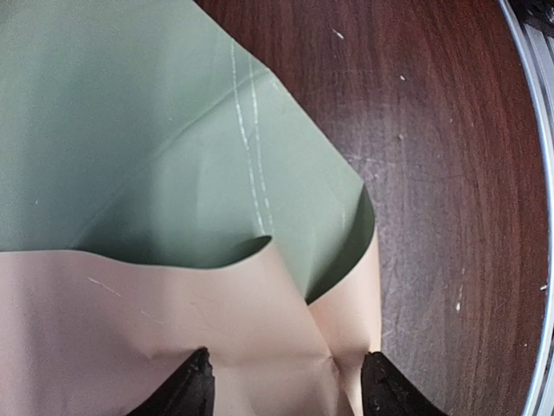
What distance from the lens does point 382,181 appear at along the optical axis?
10.4 cm

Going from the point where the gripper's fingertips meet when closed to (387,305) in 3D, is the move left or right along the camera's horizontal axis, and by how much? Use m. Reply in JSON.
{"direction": "right", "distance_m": 0.038}

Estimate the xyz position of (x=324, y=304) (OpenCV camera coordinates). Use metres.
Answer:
(0.014, 0.030, 0.097)

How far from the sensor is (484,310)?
0.357ft

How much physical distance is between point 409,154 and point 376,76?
0.035 m

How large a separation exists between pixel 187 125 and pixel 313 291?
2.88 inches

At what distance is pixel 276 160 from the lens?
100mm

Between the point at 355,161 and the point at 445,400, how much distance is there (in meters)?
0.120

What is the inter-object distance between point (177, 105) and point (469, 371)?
6.80 inches

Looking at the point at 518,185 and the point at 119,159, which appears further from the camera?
the point at 518,185

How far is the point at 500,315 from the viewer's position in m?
0.110

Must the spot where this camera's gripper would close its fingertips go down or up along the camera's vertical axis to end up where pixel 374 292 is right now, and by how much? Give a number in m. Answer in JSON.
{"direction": "up", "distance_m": 0.026}

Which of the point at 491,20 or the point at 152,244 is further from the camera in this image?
the point at 491,20

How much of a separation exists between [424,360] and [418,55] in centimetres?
13.4

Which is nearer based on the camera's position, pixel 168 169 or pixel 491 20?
pixel 168 169

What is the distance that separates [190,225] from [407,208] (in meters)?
0.080

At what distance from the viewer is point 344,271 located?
0.100 metres

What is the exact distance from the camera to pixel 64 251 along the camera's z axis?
0.087m

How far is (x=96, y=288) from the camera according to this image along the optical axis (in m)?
0.089

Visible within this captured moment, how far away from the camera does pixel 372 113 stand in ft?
0.343

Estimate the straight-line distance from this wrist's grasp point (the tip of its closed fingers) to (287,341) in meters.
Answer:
0.010

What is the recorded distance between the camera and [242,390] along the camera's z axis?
0.310 ft

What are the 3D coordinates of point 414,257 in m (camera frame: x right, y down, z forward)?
(0.051, 0.016, 0.105)

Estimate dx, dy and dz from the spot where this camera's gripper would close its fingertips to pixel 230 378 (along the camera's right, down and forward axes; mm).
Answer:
(-21, 6, 1)

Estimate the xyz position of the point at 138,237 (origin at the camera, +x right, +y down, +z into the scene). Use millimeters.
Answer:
(-51, 7, 93)
